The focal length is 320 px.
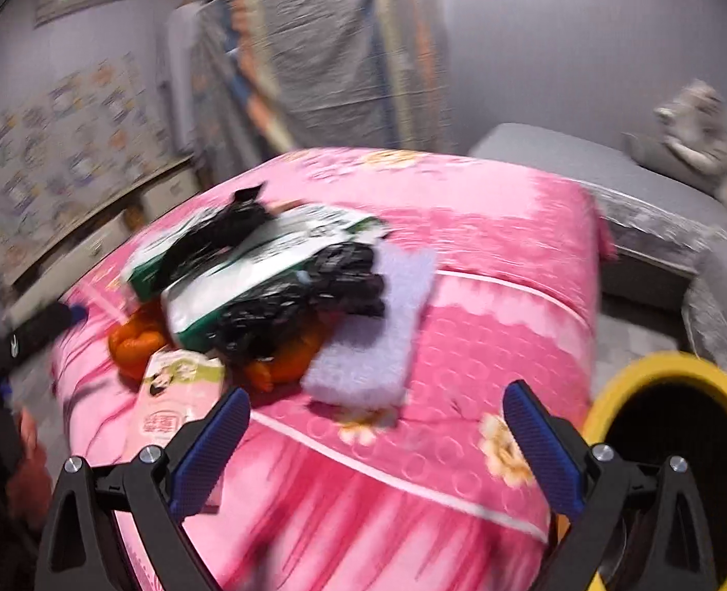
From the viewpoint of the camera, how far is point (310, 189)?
51.3 cm

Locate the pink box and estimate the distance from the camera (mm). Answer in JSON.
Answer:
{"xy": [170, 400], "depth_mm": 159}

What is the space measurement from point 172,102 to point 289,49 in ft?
4.274

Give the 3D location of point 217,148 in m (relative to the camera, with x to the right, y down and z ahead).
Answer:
(-1.083, -1.078, 1.964)

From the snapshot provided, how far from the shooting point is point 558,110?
1.322 metres

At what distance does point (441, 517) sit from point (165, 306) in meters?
0.240

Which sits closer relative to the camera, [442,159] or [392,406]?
[392,406]

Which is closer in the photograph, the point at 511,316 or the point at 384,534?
the point at 384,534

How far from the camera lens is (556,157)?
970 mm

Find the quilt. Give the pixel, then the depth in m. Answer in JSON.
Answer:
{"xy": [479, 256], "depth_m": 0.287}

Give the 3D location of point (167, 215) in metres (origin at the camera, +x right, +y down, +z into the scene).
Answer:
(-0.416, -0.169, 0.562)

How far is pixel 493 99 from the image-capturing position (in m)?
1.485

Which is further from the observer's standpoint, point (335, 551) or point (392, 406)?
point (392, 406)

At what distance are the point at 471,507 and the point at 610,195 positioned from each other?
102.1cm

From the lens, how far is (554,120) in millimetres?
1375

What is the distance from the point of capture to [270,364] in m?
0.191

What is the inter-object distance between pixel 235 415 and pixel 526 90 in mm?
2001

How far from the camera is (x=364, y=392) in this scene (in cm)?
16.8

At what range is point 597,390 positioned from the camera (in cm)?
70.6
